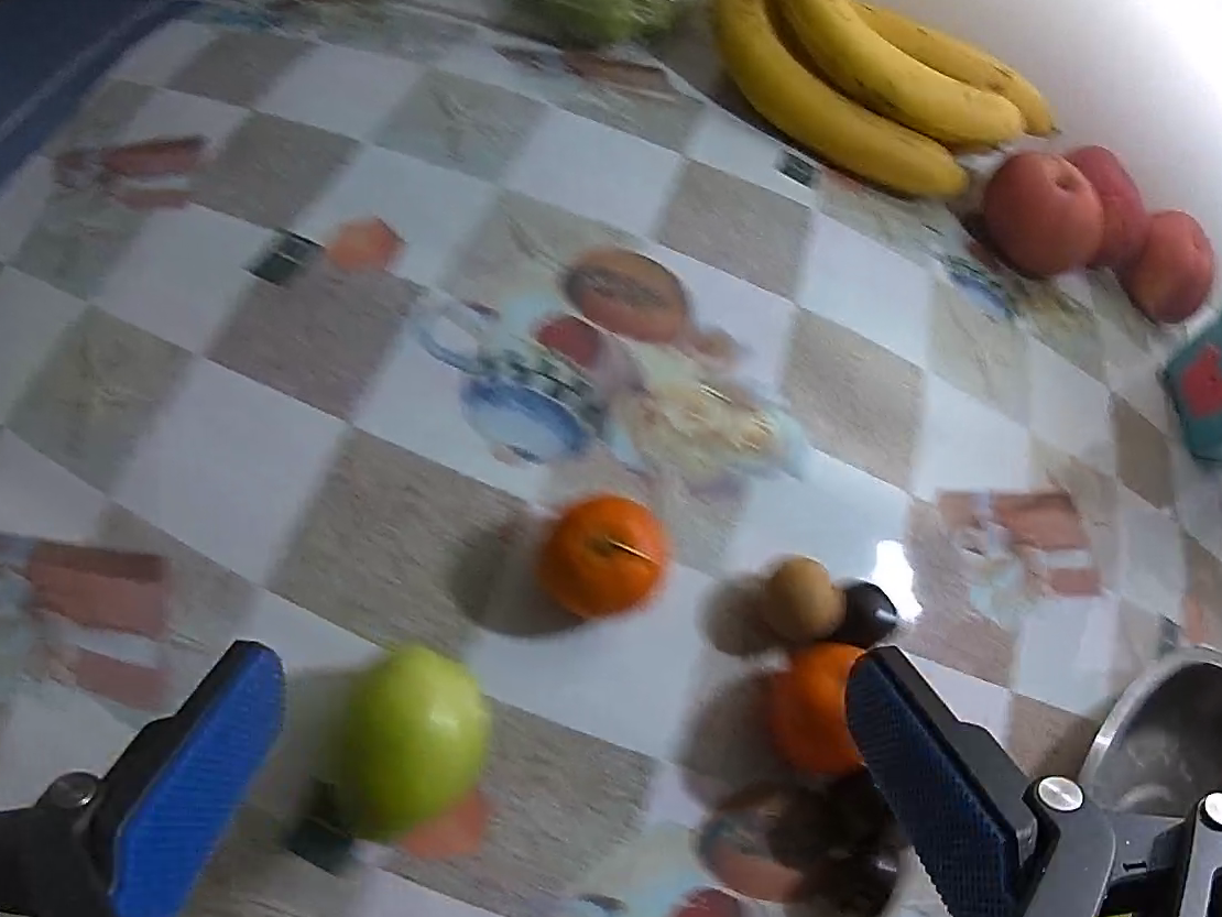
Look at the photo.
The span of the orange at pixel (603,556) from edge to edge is 3.7 centimetres.
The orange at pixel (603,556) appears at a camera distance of 18.3 centimetres.
